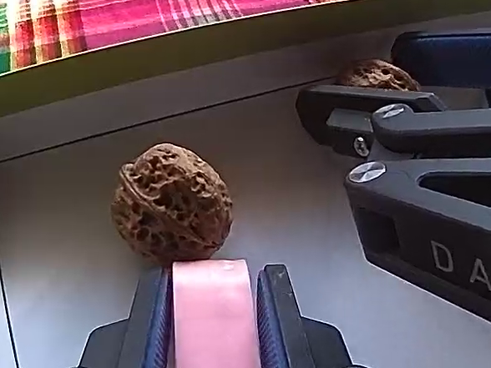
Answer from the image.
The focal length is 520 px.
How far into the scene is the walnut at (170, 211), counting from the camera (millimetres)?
120 mm

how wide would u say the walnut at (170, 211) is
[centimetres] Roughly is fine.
3 cm

